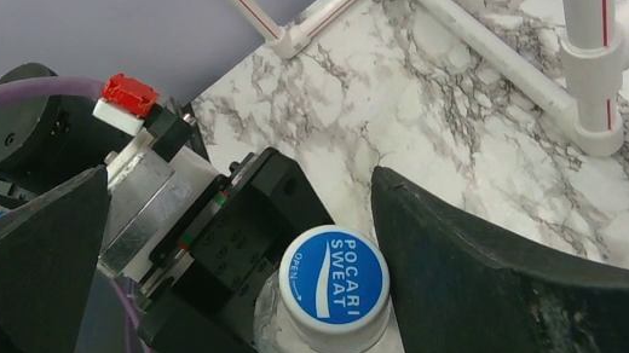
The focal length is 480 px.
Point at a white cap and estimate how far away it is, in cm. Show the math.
Position in the image: (334, 273)
Edges: (280, 290), (388, 290)
Apparent span = 388 - 280 = 108 px
True span ≈ 2.8 cm
Distance from the camera = focal length * true span / apparent span = 480 * 2.8 / 108 = 12.4 cm
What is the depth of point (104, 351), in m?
0.643
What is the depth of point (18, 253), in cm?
9.4
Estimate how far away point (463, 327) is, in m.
0.081
